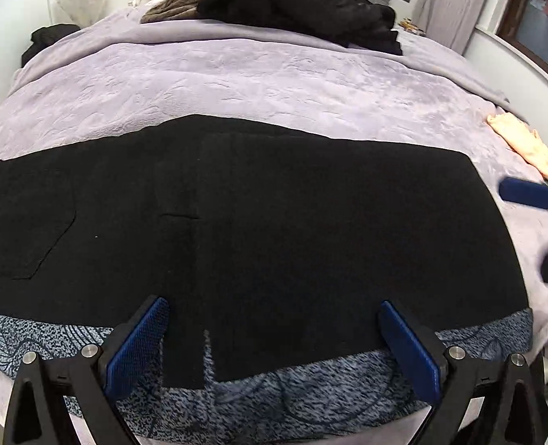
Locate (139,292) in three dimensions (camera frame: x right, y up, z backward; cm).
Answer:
(-6.6, -3.4, -10.7)

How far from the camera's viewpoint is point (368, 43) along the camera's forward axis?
1.324 ft

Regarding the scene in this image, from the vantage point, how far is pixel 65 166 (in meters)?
0.147

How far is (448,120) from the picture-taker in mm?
288

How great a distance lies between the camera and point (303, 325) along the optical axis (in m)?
0.106

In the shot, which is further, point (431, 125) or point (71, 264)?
point (431, 125)

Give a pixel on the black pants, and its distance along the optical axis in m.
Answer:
(229, 225), 0.128 m

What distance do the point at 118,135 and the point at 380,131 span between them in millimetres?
249

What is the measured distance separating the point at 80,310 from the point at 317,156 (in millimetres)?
171

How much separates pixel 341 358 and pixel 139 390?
9.4 cm

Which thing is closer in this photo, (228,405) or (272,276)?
(228,405)

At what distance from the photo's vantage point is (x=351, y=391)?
0.301ft

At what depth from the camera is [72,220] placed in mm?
124

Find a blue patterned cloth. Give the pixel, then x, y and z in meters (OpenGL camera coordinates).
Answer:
(291, 399), at (0.008, -0.078, -0.089)

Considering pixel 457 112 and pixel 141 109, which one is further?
pixel 457 112

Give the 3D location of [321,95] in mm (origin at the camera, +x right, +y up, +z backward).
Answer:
(53, 142, -249)

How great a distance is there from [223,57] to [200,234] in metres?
0.288

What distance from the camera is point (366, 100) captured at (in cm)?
26.5

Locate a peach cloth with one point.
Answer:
(530, 148)

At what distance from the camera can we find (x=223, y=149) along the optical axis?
0.156m
